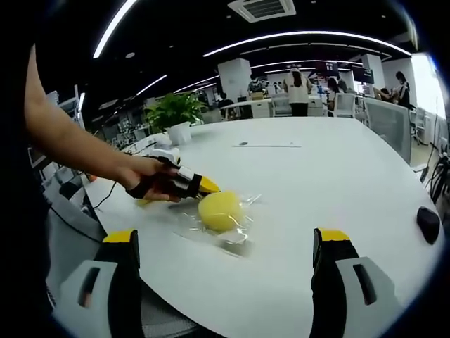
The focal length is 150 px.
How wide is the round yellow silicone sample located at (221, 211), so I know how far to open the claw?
77 mm.
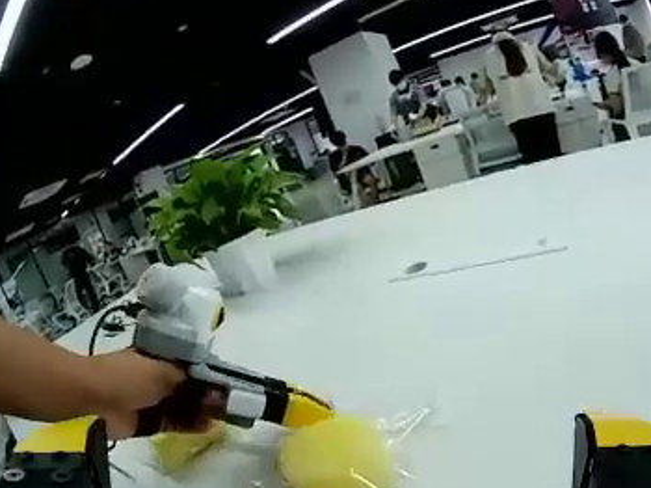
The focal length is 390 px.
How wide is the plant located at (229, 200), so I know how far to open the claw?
190 mm.
